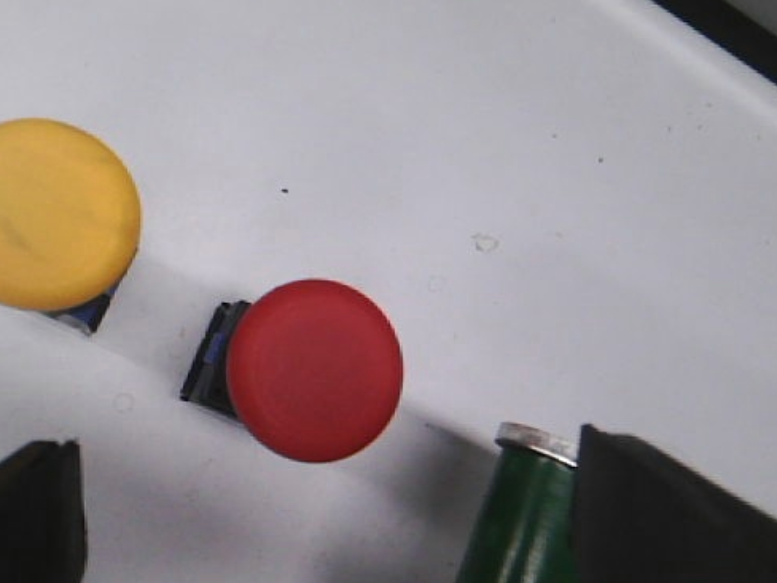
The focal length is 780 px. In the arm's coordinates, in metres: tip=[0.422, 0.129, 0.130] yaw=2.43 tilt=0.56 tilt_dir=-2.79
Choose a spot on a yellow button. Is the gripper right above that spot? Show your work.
Yellow button: pixel (37, 212)
Spot straight below the gripper: (195, 468)
Offset right in the picture ≈ -0.046 m
Offset up in the picture ≈ 0.054 m
Picture right, in the arm's axes = (cos(yaw), sin(yaw)) = (cos(2.43), sin(2.43)) = (-0.757, 0.653)
Picture up, in the arm's axes = (-sin(yaw), cos(yaw)) = (-0.653, -0.757)
Move = offset right × picture right + offset up × picture up = -0.046 × (-0.757, 0.653) + 0.054 × (-0.653, -0.757) = (0.000, -0.071) m
New position = tip + move = (0.422, 0.129) + (0.000, -0.071) = (0.422, 0.058) m
Distance to move = √(0.000² + (-0.071)²) = 0.071 m
Lined up (within 0.02 m)? 0.071 ≥ 0.02, so no
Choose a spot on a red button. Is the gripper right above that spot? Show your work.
Red button: pixel (314, 356)
Spot straight below the gripper: (195, 468)
Offset right in the picture ≈ 0.011 m
Offset up in the picture ≈ 0.029 m
Picture right, in the arm's axes = (cos(yaw), sin(yaw)) = (cos(2.43), sin(2.43)) = (-0.757, 0.653)
Picture up, in the arm's axes = (-sin(yaw), cos(yaw)) = (-0.653, -0.757)
Move = offset right × picture right + offset up × picture up = 0.011 × (-0.757, 0.653) + 0.029 × (-0.653, -0.757) = (-0.027, -0.015) m
New position = tip + move = (0.422, 0.129) + (-0.027, -0.015) = (0.395, 0.114) m
Distance to move = √((-0.027)² + (-0.015)²) = 0.031 m
Lined up (within 0.02 m)? 0.031 ≥ 0.02, so no
